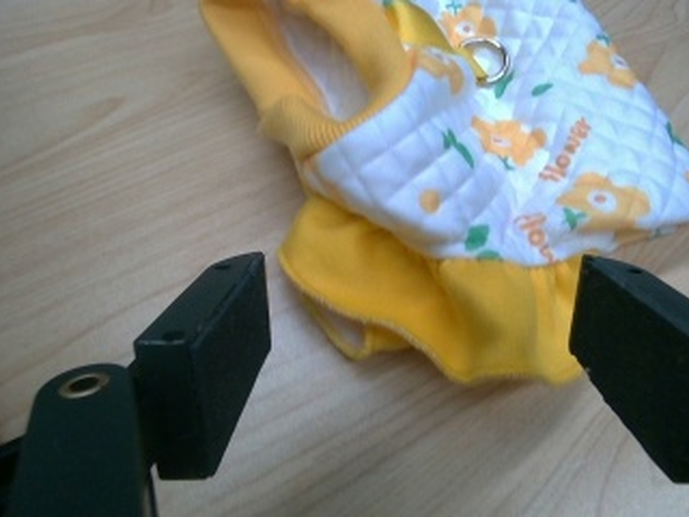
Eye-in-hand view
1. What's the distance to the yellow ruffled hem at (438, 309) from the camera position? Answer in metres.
The depth is 0.14 m.
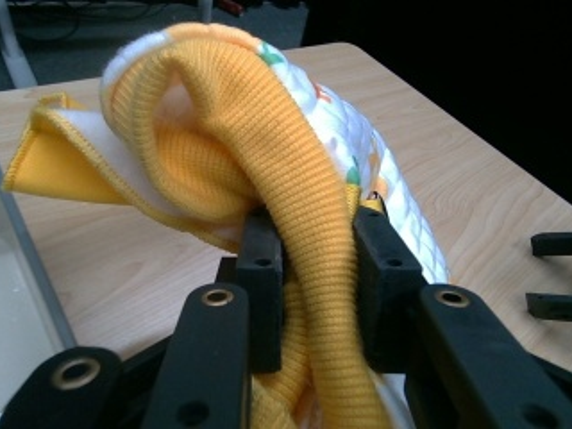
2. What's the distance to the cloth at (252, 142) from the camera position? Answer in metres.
The depth is 0.09 m.
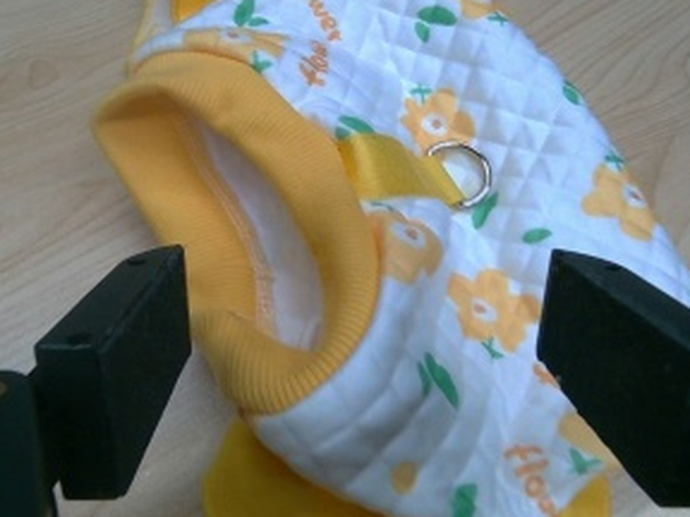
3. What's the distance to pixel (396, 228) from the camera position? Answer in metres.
The depth is 0.13 m.
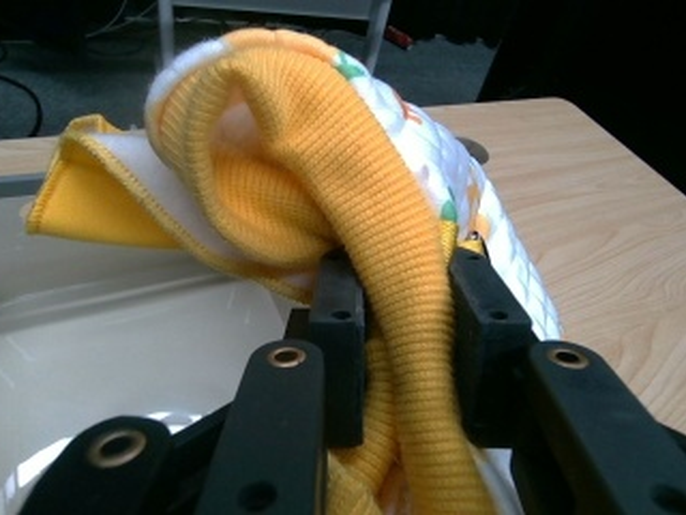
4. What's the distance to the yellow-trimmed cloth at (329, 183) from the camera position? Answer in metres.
The depth is 0.09 m.
